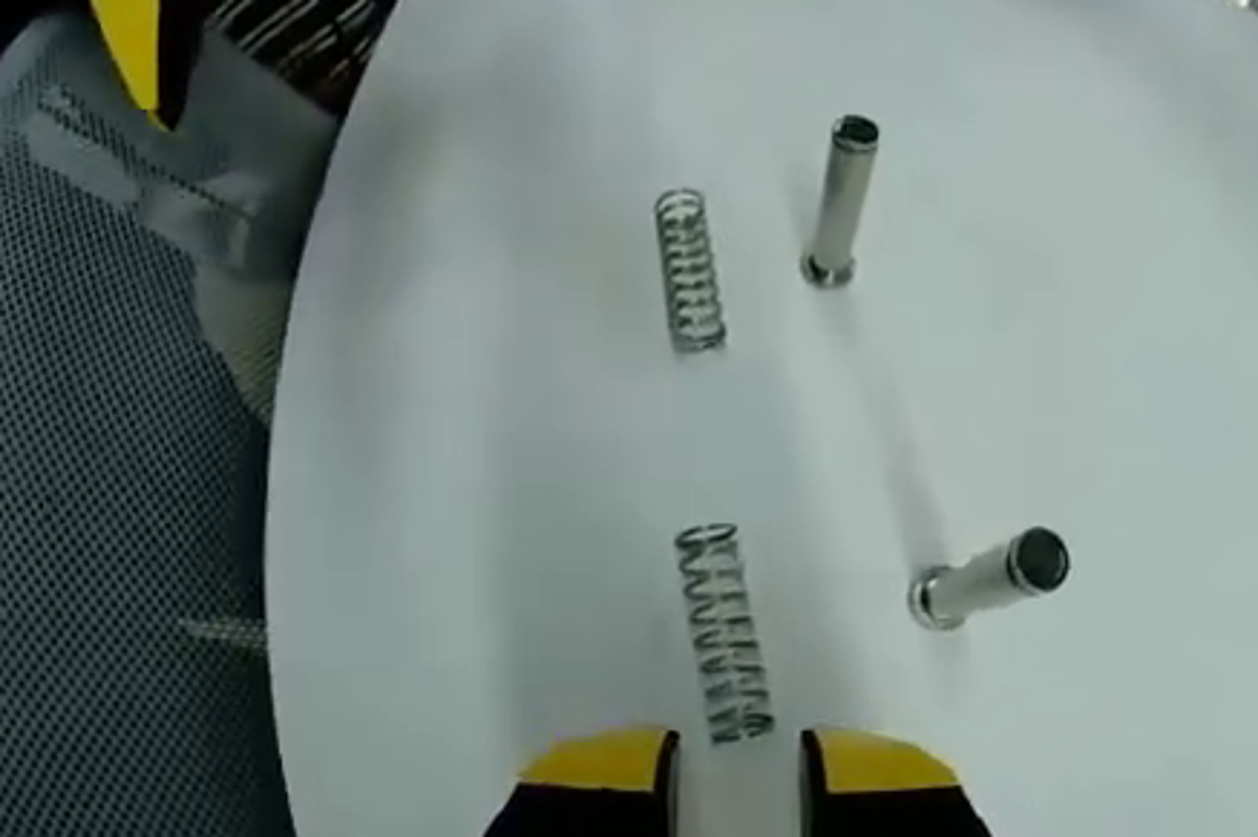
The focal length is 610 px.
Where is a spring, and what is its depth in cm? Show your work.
Location: (729, 651)
Edges: (705, 528), (743, 737)
Size in the image = √((743 − 705)² + (737 − 528)²) = 212 px
Real size ≈ 5.3 cm
Depth = focal length × real size / size in the image = 610 × 5.3 / 212 = 15.2 cm
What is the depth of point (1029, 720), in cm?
13.5
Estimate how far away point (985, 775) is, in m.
0.13
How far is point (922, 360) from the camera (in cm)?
16.9
